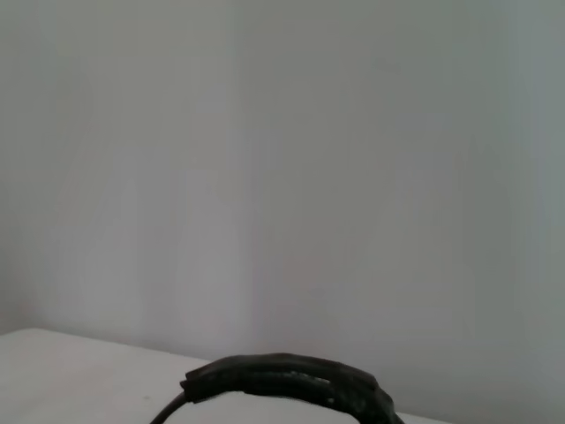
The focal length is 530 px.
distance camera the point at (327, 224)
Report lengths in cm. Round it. Maybe 51 cm.
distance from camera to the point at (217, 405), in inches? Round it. 19 in or so.
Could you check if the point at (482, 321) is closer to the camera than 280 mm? no
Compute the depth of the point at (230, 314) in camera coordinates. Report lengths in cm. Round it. Roughly 59 cm from the viewpoint.
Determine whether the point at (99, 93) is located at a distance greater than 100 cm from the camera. no
